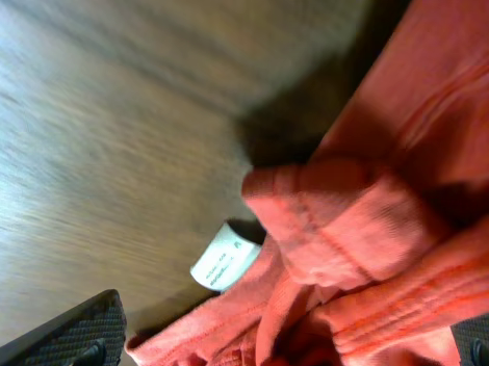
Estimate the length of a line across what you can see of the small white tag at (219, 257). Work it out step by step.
Real span: about 1.6 cm
Edges: (207, 248), (242, 274)
Span in the image = sqrt((242 - 207)^2 + (274 - 248)^2) = 44 px
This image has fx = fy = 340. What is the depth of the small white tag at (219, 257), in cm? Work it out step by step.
Depth = focal length * real span / span in the image = 340 * 1.6 / 44 = 12.4 cm
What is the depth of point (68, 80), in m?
0.07
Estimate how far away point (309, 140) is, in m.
0.09
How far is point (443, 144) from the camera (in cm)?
7.8
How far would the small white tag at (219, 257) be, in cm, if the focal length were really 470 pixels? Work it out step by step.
Depth = focal length * real span / span in the image = 470 * 1.6 / 44 = 17.1 cm
